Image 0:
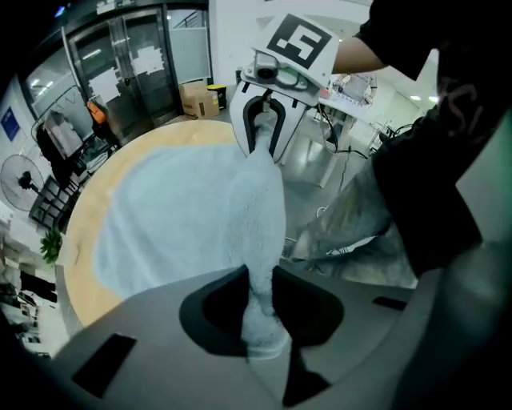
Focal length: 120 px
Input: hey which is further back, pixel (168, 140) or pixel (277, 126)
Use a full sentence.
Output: Between pixel (168, 140) and pixel (277, 126), the more distant from the lens is pixel (168, 140).
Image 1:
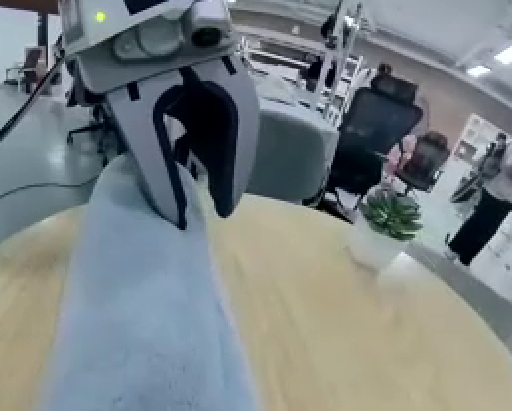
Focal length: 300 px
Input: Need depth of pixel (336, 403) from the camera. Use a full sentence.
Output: Looking through the camera, pixel (336, 403) is about 175 millimeters away.
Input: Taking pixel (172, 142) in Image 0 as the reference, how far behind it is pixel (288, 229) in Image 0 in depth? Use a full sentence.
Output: How much farther pixel (288, 229) in Image 0 is than pixel (172, 142) in Image 0 from the camera: 670 millimeters.
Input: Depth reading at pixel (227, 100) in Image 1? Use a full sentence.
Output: From where the picture was taken, pixel (227, 100) in Image 1 is about 222 millimeters away.
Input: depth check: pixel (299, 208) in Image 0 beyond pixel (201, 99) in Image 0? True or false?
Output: False.
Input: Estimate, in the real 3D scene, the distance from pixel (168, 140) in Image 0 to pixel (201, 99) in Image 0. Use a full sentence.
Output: Measured point to point, pixel (168, 140) in Image 0 and pixel (201, 99) in Image 0 are 2307 millimeters apart.
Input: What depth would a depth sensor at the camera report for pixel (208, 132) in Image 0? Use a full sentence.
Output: Pixel (208, 132) in Image 0 has a depth from the camera of 292 millimeters.
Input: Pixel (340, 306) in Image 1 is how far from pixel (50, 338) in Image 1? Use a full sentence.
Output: The vector from pixel (50, 338) in Image 1 to pixel (340, 306) in Image 1 has a length of 246 millimeters.
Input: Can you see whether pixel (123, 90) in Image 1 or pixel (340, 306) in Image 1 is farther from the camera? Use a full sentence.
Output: Between pixel (123, 90) in Image 1 and pixel (340, 306) in Image 1, the more distant from the lens is pixel (340, 306) in Image 1.
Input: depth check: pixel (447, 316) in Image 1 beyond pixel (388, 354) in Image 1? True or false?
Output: True.
